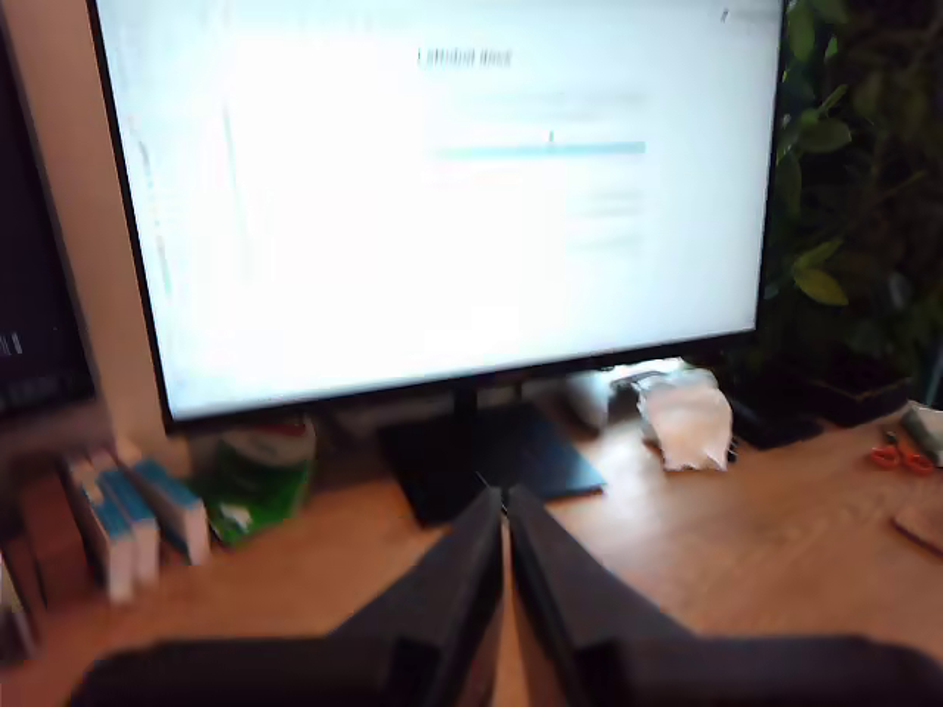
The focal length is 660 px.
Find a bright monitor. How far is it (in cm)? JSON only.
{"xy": [385, 192], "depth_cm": 49.3}
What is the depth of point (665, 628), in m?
0.081
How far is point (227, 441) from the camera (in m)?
0.618
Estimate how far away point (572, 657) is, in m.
0.074
